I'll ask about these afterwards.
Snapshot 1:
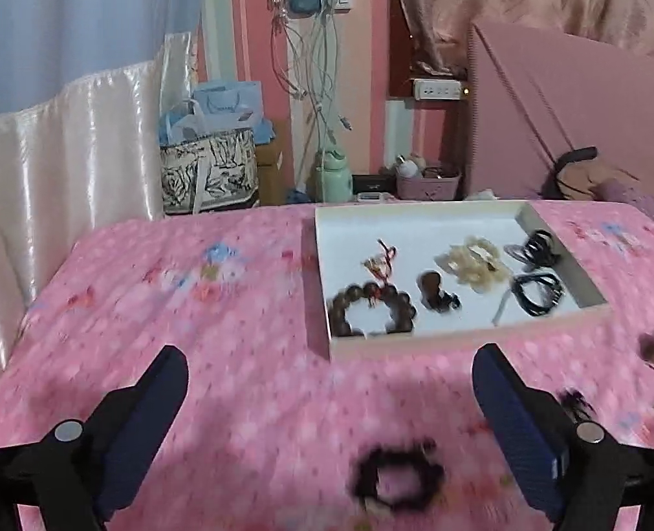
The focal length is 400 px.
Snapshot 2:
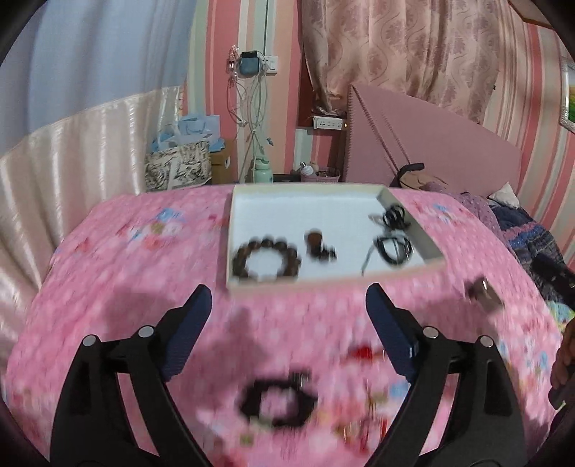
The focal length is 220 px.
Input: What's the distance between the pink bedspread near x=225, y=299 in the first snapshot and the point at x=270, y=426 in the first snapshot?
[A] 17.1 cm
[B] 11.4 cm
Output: [A]
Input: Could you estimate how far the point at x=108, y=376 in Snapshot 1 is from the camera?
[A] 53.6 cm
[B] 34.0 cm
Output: [B]
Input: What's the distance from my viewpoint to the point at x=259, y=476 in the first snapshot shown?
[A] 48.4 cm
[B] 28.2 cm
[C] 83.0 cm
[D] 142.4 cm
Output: [B]
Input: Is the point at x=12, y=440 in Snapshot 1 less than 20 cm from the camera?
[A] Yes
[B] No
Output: [B]
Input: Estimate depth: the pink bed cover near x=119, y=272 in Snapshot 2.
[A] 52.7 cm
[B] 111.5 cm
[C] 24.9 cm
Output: [C]
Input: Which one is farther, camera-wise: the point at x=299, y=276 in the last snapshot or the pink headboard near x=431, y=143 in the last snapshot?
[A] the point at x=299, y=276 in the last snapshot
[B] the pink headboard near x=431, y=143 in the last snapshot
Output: [B]
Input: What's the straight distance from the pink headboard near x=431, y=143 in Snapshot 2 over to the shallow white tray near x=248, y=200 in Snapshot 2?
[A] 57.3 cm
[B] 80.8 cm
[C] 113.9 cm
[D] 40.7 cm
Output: [C]
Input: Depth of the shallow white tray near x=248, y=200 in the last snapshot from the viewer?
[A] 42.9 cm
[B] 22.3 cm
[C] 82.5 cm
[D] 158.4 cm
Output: [A]
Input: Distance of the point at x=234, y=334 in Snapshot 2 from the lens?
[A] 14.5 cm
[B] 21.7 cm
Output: [B]
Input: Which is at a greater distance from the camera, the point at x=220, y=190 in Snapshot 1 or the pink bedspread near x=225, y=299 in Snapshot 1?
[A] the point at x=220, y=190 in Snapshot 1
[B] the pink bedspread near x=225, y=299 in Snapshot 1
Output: [A]
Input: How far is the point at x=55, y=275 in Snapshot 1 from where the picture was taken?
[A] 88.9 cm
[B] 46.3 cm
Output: [B]
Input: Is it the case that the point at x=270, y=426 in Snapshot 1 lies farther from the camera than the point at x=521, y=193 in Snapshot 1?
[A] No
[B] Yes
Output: [A]
